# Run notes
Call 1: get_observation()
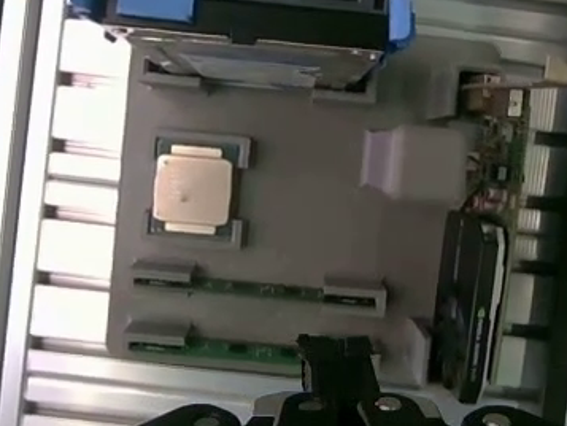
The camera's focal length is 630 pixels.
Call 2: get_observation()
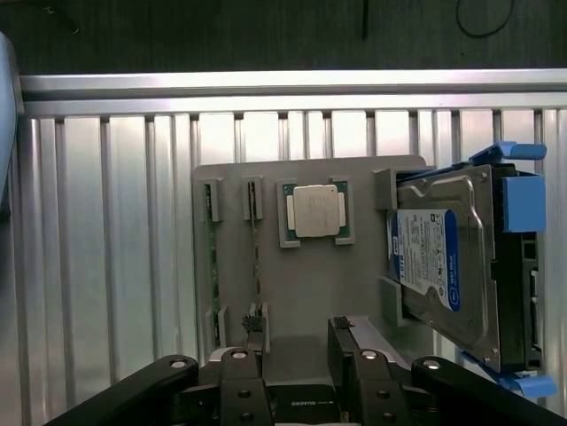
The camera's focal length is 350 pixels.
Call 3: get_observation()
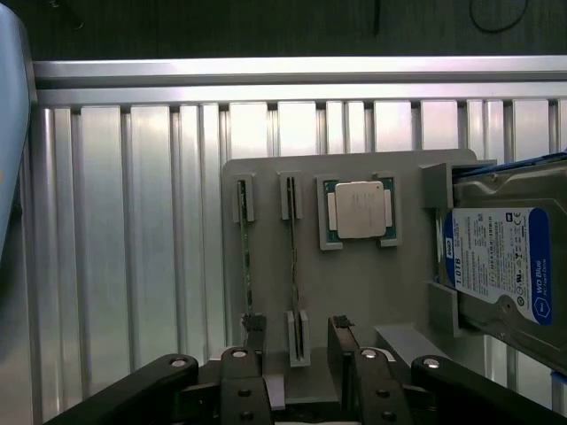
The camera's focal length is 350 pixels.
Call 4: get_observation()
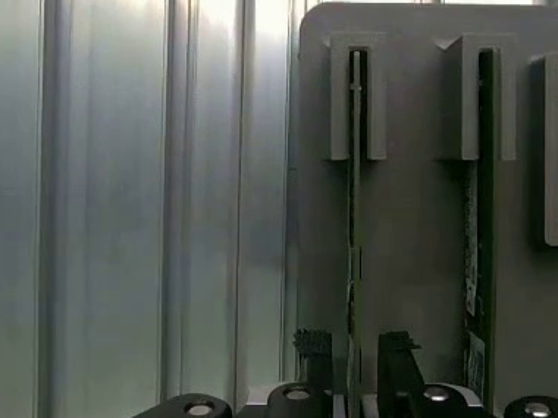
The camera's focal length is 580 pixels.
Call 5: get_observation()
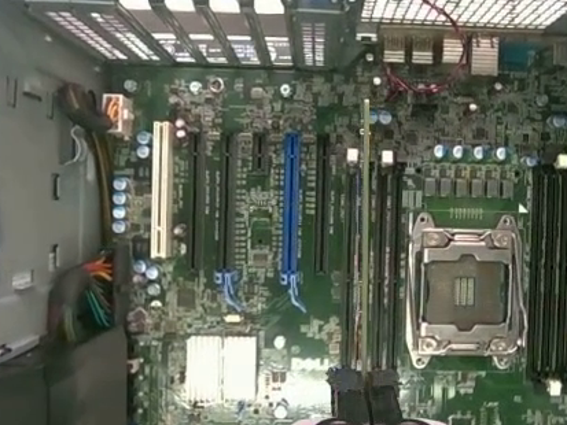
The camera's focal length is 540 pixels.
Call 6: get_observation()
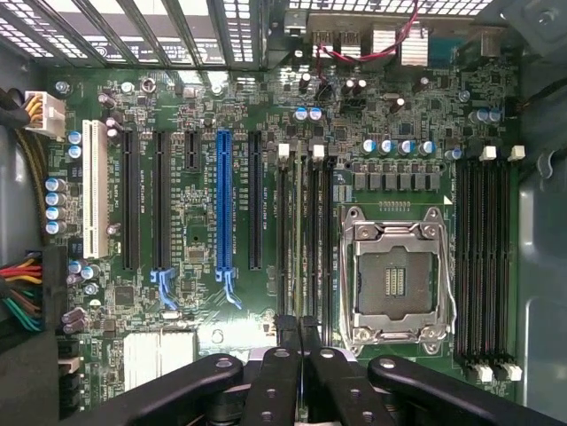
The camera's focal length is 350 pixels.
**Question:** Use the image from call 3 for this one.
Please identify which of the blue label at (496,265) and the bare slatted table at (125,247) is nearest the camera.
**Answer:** Checking the blue label at (496,265) against the bare slatted table at (125,247), the one with less depth is the blue label.

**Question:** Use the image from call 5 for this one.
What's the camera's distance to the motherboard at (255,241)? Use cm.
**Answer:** The z-distance from the camera to the motherboard at (255,241) is 35.8 centimeters.

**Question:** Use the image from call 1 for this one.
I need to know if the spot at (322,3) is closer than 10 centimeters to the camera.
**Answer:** No

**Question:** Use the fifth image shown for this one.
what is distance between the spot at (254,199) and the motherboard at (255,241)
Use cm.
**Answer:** distance from the spot at (254,199) to the motherboard at (255,241) is roughly 2.8 centimeters

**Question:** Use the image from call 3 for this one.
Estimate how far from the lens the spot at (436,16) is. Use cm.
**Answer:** Along the camera's viewing axis, the spot at (436,16) is 115.3 centimeters out.

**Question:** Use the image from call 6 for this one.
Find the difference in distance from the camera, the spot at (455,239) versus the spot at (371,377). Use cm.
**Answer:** The additional distance from the camera to the spot at (455,239), beyond the spot at (371,377), is 14.6 centimeters.

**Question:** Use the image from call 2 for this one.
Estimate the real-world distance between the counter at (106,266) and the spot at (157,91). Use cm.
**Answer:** The spot at (157,91) lies at a distance from the counter at (106,266) of about 16.3 centimeters.

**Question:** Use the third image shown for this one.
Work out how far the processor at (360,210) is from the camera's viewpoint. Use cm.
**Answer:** The depth of the processor at (360,210) is 26.7 centimeters.

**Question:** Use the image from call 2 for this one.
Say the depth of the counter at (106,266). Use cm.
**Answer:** The estimated depth of the counter at (106,266) from the camera is 31.0 centimeters.

